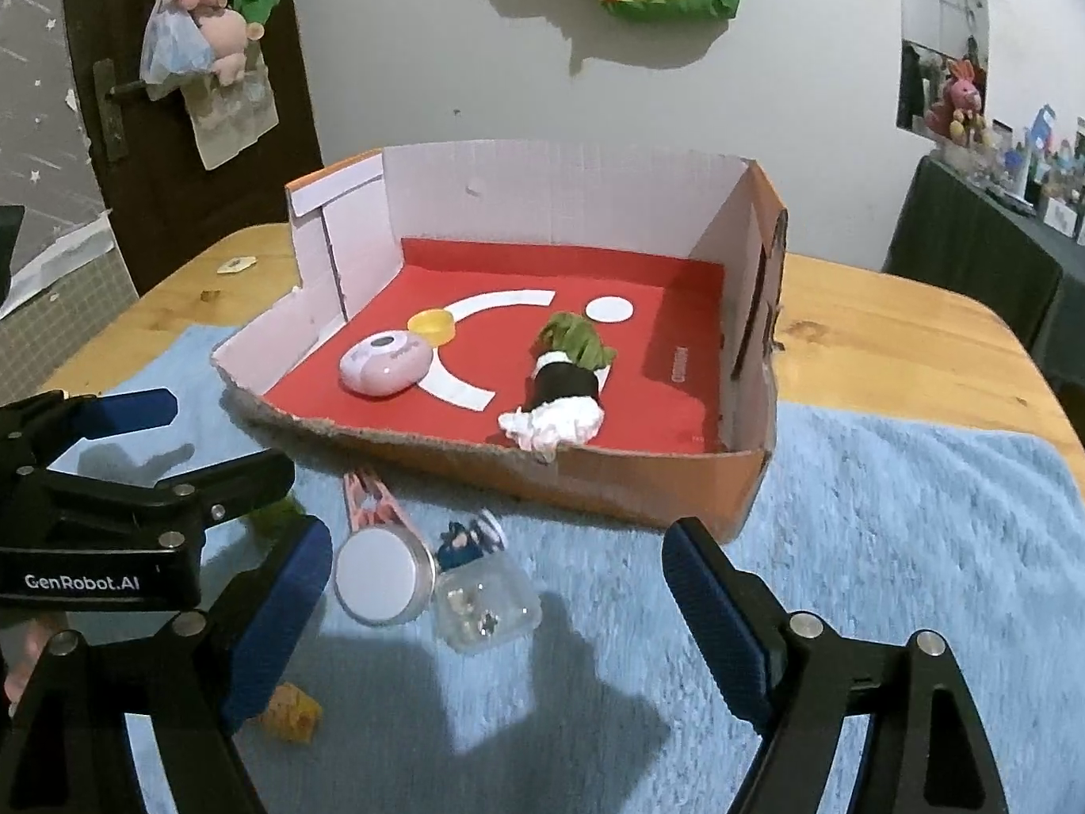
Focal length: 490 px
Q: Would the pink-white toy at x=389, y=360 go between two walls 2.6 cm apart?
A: no
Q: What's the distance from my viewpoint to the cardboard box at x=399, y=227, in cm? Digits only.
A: 38.6
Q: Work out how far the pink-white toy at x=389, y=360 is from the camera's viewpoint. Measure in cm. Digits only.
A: 25.8
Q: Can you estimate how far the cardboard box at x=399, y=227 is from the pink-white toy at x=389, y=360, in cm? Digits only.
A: 17.6
